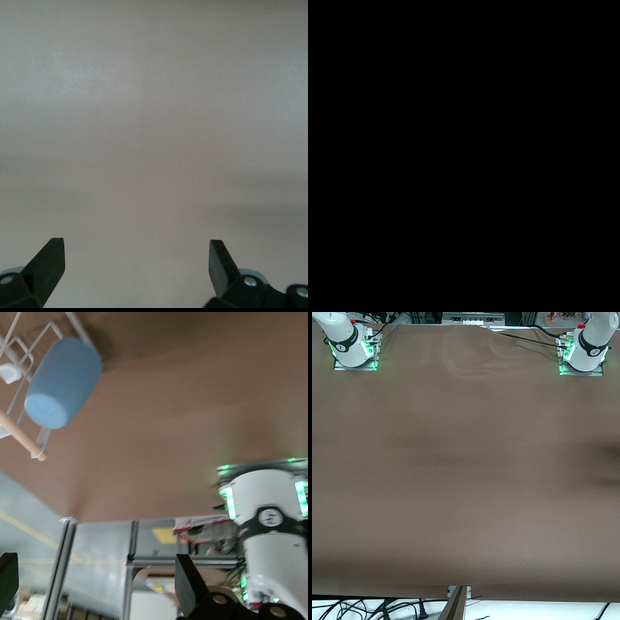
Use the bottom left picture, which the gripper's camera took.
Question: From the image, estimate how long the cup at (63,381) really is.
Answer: 120 mm

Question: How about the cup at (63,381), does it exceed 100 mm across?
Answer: no

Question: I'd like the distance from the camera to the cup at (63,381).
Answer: 298 mm

